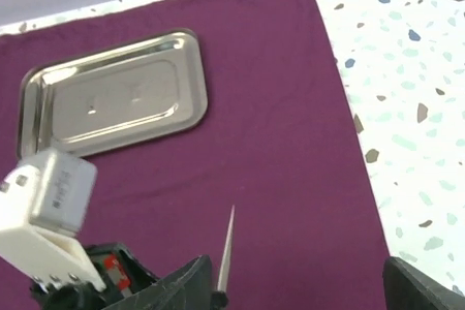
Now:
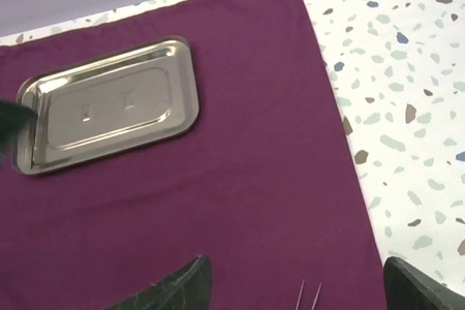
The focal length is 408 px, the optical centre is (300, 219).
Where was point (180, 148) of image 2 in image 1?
[188, 143]
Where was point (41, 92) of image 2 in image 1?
[46, 83]
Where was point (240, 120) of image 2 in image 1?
[249, 116]
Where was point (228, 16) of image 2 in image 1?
[237, 8]
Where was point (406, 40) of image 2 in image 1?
[418, 38]
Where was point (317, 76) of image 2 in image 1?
[328, 73]
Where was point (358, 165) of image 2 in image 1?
[368, 164]
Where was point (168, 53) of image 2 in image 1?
[176, 45]
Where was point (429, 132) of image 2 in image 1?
[441, 132]
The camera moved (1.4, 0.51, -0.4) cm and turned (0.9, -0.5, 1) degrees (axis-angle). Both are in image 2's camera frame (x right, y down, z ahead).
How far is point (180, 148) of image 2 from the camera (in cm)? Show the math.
Same point in image 1: (188, 143)
Lens distortion: small
With the camera's turn undone = (188, 143) rotated by (-0.9, 0.5, -1) degrees = (191, 152)
Parallax in x = 191 - 180 = 11 px
Pixels from centre = 191 - 300 = -109 px
Depth = (focal length × move right - pixels from centre × move ahead) / parallax = (408 × 1.4 - (-109) × (-0.4)) / 11 = (571.2 - 43.6) / 11 = 527.6 / 11 = 48.0 cm
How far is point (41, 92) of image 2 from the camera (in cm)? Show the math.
Same point in image 1: (46, 83)
Lens distortion: small
With the camera's turn undone = (46, 83) rotated by (-0.9, 0.5, -1) degrees = (50, 95)
Parallax in x = 50 - 41 = 9 px, too small to triangulate
Estimated depth ≈ 54.8 cm
